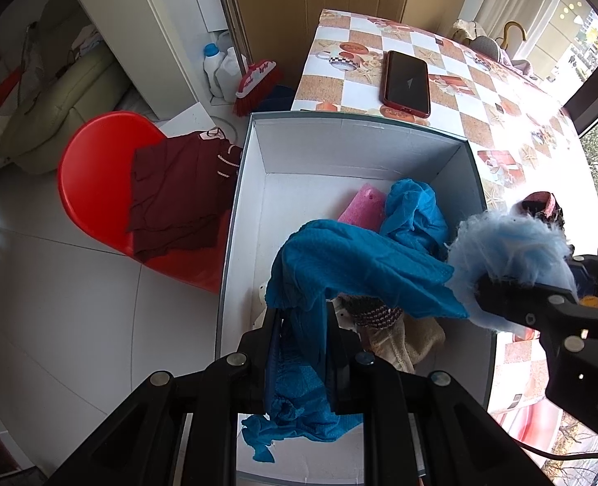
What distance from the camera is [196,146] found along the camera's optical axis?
1.896ft

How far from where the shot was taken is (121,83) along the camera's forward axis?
88.5cm

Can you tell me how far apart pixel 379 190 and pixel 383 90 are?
7.08 inches

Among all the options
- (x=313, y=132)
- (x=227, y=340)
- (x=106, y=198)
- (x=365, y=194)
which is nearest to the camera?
(x=227, y=340)

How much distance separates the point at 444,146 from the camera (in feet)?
0.676

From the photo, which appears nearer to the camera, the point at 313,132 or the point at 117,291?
the point at 313,132

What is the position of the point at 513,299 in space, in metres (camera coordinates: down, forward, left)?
(0.023, 0.074, -0.087)

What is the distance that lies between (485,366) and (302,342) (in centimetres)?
16.4

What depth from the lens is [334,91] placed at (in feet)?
1.060

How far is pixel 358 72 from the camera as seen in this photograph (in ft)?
1.108

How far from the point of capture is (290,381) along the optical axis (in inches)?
4.23

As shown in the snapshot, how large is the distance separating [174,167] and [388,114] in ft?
1.663

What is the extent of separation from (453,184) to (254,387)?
25.4cm

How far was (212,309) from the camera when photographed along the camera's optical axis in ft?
2.623

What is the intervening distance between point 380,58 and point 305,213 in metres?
0.341

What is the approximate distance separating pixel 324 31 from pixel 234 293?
0.505 metres

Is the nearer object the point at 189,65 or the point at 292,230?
the point at 292,230

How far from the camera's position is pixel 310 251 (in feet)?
0.253

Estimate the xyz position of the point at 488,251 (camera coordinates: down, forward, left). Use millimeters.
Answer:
(3, 86, -81)

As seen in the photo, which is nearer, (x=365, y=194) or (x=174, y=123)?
(x=365, y=194)

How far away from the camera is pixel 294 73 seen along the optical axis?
2.780ft

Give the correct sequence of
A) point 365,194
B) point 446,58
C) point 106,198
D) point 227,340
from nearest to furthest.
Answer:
1. point 227,340
2. point 365,194
3. point 446,58
4. point 106,198

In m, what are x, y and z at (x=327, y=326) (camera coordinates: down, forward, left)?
(0.033, 0.095, -0.011)
